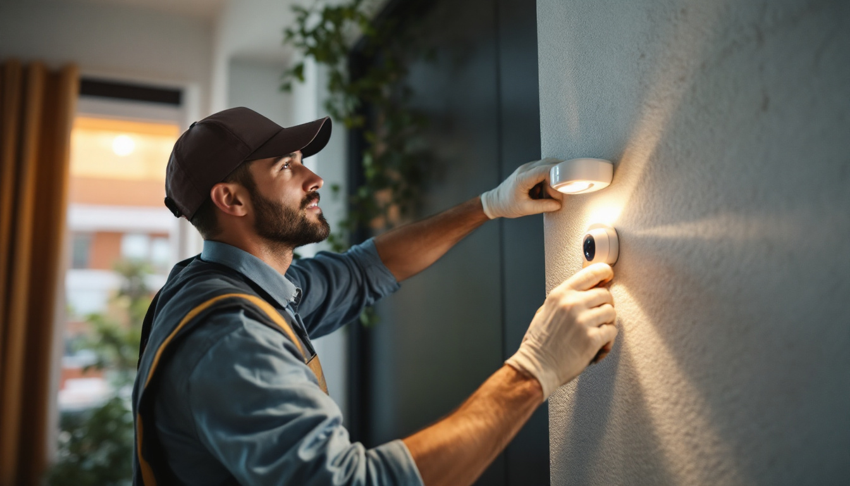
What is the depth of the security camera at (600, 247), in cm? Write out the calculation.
Opposite edges: (600, 224), (600, 262)
Actual span: about 5.5 cm
Span in the image = 262 - 224 = 38 px
Focal length: about 570 px
Depth = focal length * actual span / span in the image = 570 * 5.5 / 38 = 82.5 cm
